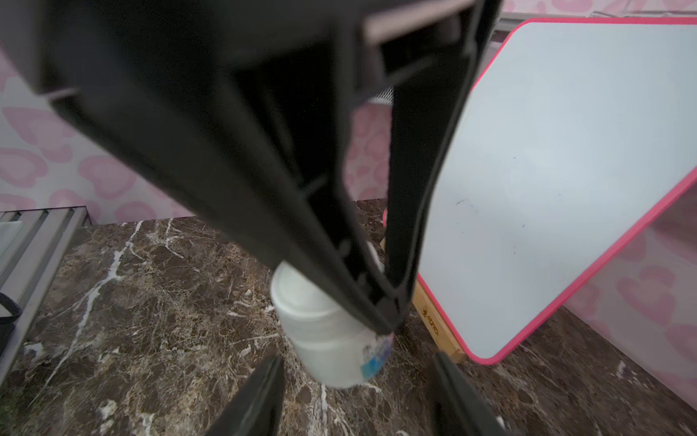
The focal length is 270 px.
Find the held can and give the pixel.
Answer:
(331, 339)

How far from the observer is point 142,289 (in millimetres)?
350

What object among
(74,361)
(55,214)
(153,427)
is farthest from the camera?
(55,214)

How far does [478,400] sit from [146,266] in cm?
44.0

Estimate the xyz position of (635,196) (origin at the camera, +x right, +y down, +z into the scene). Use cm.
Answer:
(24.1, -1.7, 22.5)

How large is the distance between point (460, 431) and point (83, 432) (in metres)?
0.318

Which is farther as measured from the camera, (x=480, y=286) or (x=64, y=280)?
(x=64, y=280)

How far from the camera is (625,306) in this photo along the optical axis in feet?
1.406

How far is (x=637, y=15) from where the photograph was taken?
0.386 meters

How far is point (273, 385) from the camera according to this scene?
8.6 centimetres

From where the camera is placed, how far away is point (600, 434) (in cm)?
30.4

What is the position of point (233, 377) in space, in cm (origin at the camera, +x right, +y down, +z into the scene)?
(-11.9, 15.4, 28.6)

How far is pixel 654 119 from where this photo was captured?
230 millimetres

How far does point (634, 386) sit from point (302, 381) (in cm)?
43.9

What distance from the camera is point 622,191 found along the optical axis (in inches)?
9.17

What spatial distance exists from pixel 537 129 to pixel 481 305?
198 mm

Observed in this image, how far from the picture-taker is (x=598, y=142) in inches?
10.18

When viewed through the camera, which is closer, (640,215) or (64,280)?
(640,215)
